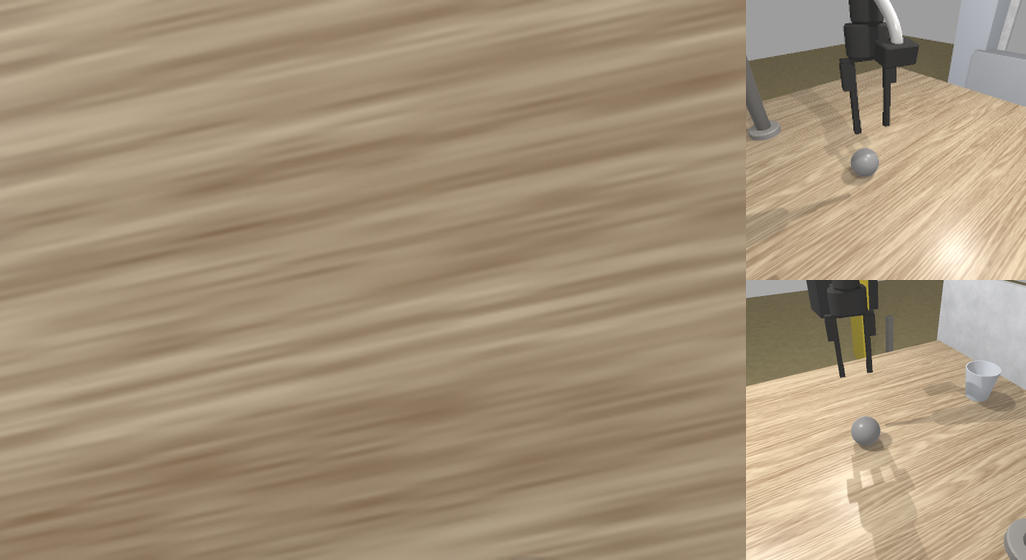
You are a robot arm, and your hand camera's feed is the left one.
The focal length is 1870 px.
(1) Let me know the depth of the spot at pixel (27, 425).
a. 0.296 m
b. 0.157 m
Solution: a. 0.296 m
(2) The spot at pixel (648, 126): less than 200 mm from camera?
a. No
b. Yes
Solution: a. No
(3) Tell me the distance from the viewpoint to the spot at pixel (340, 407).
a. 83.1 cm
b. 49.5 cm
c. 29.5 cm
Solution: c. 29.5 cm
